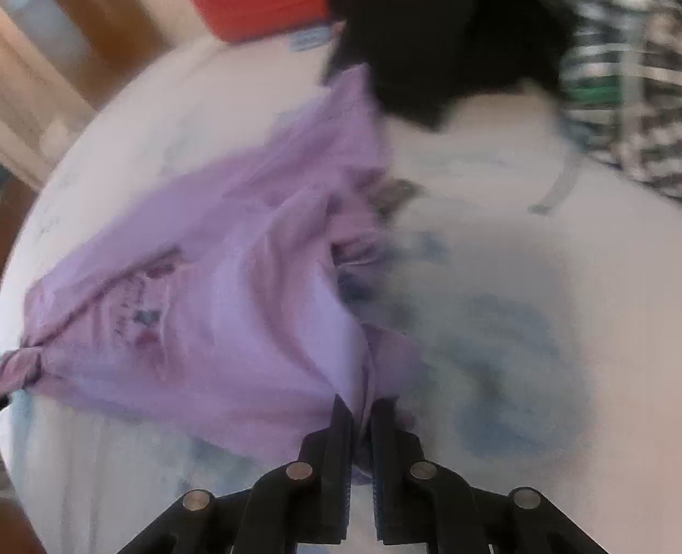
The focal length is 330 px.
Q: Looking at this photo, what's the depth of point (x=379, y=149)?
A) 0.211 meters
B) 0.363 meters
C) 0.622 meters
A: A) 0.211 meters
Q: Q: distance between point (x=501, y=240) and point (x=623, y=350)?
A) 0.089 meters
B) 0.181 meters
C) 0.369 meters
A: A) 0.089 meters
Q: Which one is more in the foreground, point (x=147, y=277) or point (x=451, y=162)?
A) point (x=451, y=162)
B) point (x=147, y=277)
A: A) point (x=451, y=162)
